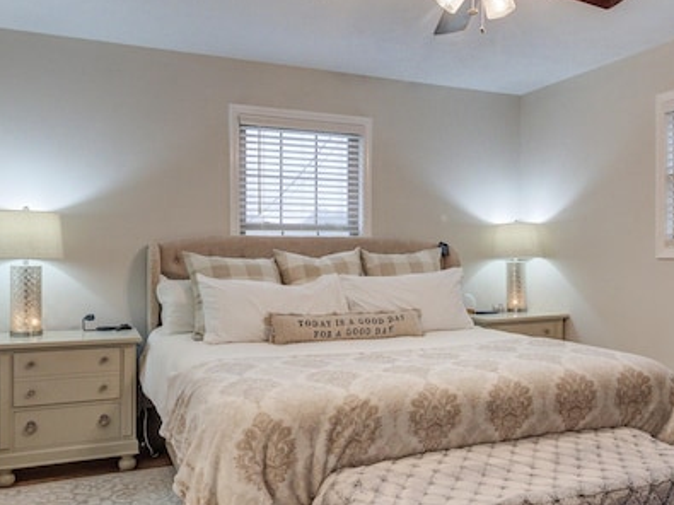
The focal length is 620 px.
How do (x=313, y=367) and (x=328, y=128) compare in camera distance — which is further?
(x=328, y=128)

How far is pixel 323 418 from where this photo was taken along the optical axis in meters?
2.03

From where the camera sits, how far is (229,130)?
4277 millimetres

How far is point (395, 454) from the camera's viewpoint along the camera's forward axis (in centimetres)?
211

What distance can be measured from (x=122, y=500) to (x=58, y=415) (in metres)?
0.63

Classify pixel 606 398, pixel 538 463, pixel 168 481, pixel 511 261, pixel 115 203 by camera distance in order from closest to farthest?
pixel 538 463
pixel 606 398
pixel 168 481
pixel 115 203
pixel 511 261

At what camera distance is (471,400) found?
2228 millimetres

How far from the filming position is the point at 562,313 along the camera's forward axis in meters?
4.63

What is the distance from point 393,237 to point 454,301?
96 cm

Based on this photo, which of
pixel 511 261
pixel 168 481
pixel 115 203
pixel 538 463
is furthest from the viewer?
pixel 511 261

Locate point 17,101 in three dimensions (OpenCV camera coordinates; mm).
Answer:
(-1888, -892, 3836)

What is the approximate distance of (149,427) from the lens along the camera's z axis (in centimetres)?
383

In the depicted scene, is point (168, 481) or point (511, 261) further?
point (511, 261)

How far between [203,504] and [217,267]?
2.00m

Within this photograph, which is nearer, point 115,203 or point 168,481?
point 168,481

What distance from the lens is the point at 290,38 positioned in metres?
3.85

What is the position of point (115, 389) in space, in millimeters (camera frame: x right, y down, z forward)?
(-1221, 761, 3491)

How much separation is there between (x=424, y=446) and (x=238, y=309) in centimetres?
148

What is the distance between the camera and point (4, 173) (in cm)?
381

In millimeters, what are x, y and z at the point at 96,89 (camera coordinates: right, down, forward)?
(-1489, -1009, 3994)

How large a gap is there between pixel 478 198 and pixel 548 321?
1.14 m

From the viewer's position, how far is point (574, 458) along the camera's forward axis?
210 cm

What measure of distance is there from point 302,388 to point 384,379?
1.00 ft
